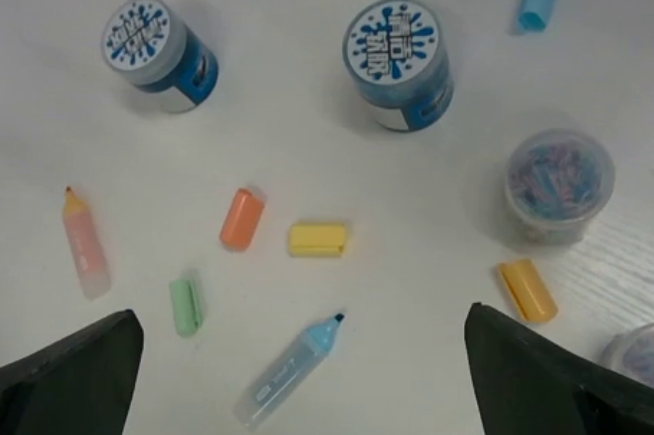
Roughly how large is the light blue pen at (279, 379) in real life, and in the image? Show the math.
Physical span ~ 10.6 cm
Opposite edges: (240, 421), (343, 314)
Apparent span = sqrt((343 - 240)**2 + (421 - 314)**2) = 149 px
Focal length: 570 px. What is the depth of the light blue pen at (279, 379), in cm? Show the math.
Depth = focal length * physical span / apparent span = 570 * 10.6 / 149 = 40.6 cm
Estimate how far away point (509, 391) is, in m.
0.12
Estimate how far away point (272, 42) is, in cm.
46.3
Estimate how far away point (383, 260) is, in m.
0.40
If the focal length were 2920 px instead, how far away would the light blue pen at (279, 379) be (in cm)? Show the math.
Depth = focal length * physical span / apparent span = 2920 * 10.6 / 149 = 207.7 cm
